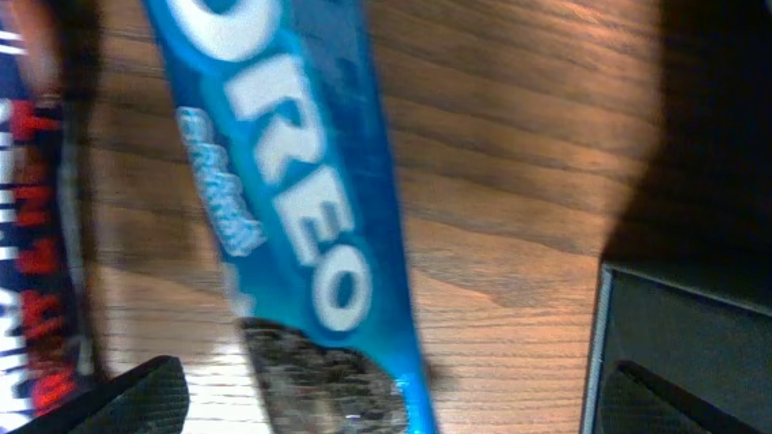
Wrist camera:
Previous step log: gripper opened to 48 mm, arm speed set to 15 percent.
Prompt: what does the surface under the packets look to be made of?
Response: Wood, or a wood-look finish

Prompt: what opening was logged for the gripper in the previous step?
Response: 48 mm

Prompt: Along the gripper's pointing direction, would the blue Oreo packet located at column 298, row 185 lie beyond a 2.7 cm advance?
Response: No.

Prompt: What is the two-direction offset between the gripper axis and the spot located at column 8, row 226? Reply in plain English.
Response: 7.6 cm left and 3.4 cm up to line up with the spot located at column 8, row 226.

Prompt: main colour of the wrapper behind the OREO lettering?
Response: It's mostly blue.

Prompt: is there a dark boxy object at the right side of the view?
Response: Yes, a dark boxy object is partly visible on the right.

